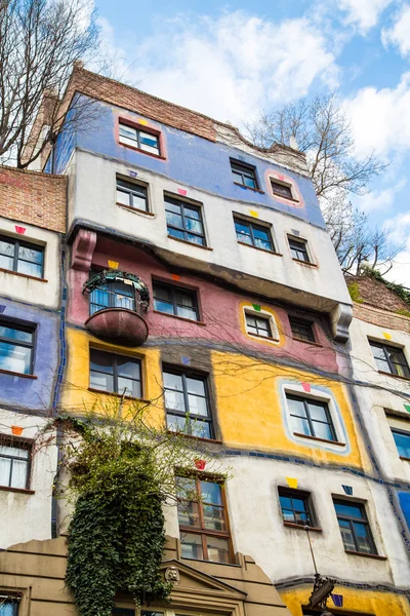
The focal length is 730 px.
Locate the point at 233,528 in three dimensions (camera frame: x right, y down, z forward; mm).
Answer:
(542, 4224, 13930)

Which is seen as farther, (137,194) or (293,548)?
(137,194)

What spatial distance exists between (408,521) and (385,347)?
5.84 meters

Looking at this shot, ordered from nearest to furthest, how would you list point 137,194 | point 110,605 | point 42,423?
point 110,605 < point 42,423 < point 137,194

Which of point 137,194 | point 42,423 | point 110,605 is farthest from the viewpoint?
point 137,194

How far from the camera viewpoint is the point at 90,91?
20.4 m

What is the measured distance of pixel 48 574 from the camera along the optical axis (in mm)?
11414

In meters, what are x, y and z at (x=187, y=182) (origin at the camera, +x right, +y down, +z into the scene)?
(-0.50, -3.47, 20.05)

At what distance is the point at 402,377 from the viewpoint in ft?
66.3

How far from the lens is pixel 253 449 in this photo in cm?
1551

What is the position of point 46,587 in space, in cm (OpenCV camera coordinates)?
(-246, 433, 1125)

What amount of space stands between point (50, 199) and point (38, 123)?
20.8 ft

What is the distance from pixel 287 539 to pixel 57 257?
25.8 feet

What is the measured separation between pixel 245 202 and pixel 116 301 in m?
6.45

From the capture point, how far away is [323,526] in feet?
49.7

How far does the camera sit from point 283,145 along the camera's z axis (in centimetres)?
2464

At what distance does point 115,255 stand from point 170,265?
1.45 m

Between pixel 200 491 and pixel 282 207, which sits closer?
pixel 200 491

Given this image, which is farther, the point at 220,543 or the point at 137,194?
the point at 137,194

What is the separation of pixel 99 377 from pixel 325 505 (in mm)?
5538

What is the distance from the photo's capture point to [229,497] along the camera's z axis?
47.0ft

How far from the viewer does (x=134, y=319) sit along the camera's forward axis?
15414mm

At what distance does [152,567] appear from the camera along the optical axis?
1199cm
